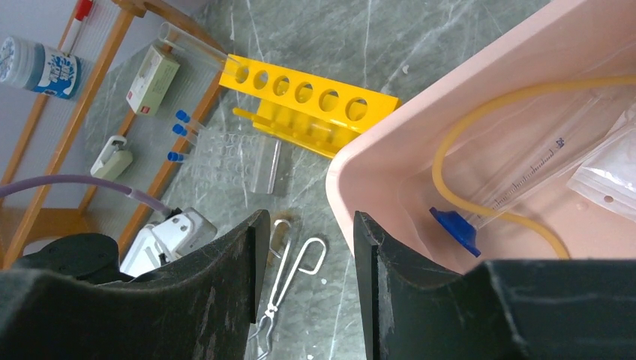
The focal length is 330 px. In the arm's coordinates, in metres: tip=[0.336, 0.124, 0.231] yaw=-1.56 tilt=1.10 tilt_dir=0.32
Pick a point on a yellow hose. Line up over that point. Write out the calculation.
Yellow hose: at (541, 89)
Where the gripper would land: (423, 223)
Gap right in the picture ~ 0.103 m
Gap up in the picture ~ 0.098 m
Picture right, in the arm's axes = (cos(yaw), sin(yaw)) = (cos(-1.56), sin(-1.56)) = (0.011, -1.000)
Picture up, in the arm's axes = (-sin(yaw), cos(yaw)) = (1.000, 0.011)
Move = gap right * picture right + gap up * picture up = 0.103 * (0.011, -1.000) + 0.098 * (1.000, 0.011) = (0.099, -0.102) m
Target = tip + move = (0.336, 0.124) + (0.099, -0.102) = (0.435, 0.022) m
Length of the move = sqrt(0.099**2 + (-0.102)**2) = 0.142 m
Lined up already (within 0.02 m)? 0.142 >= 0.02, so no
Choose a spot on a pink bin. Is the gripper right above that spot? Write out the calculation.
Pink bin: at (573, 43)
Where the gripper would land: (423, 223)
Gap right in the picture ~ 0.118 m
Gap up in the picture ~ 0.110 m
Picture right, in the arm's axes = (cos(yaw), sin(yaw)) = (cos(-1.56), sin(-1.56)) = (0.011, -1.000)
Picture up, in the arm's axes = (-sin(yaw), cos(yaw)) = (1.000, 0.011)
Move = gap right * picture right + gap up * picture up = 0.118 * (0.011, -1.000) + 0.110 * (1.000, 0.011) = (0.111, -0.117) m
Target = tip + move = (0.336, 0.124) + (0.111, -0.117) = (0.447, 0.007) m
Length of the move = sqrt(0.111**2 + (-0.117)**2) = 0.161 m
Lined up (within 0.02 m)? 0.161 >= 0.02, so no
